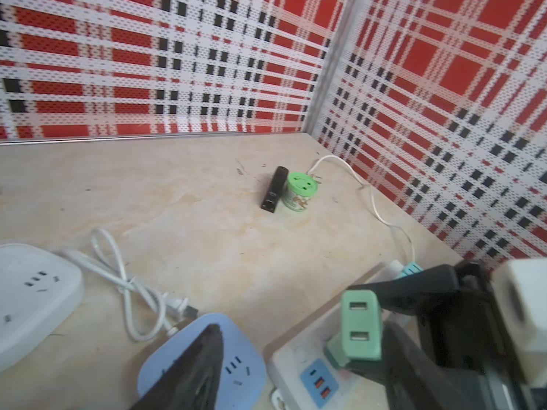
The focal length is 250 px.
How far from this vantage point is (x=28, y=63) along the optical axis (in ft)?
1.456

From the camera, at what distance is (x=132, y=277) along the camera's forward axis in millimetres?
312

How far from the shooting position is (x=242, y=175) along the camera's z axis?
56.4 centimetres

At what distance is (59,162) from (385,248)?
611 millimetres

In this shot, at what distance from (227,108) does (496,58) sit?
0.671m

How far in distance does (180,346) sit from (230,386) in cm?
6.1

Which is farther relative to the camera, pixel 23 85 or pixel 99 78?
pixel 99 78

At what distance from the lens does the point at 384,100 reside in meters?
0.706

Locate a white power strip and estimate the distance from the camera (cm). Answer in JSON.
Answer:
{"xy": [298, 363], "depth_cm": 27.5}

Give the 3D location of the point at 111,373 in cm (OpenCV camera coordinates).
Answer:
(-15.2, 15.0, 26.1)

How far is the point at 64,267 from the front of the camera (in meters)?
0.292

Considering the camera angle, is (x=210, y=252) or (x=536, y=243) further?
(x=536, y=243)

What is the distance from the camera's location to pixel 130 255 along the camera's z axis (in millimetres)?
355

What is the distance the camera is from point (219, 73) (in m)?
0.637

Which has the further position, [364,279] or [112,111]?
[112,111]

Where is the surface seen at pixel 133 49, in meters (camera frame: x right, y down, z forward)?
(-0.268, -0.284, 0.507)

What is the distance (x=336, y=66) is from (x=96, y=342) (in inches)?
33.88

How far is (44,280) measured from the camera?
0.278 m
